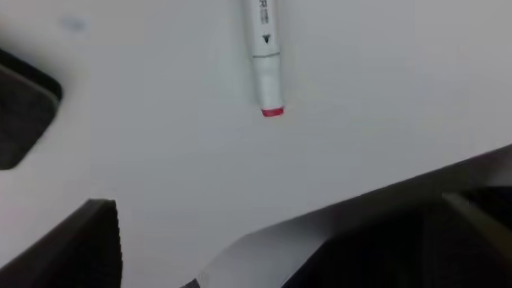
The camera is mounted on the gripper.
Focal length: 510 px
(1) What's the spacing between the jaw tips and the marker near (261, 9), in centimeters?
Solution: ~16.0 cm.
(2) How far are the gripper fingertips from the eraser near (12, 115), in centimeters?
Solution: ~17.9 cm.
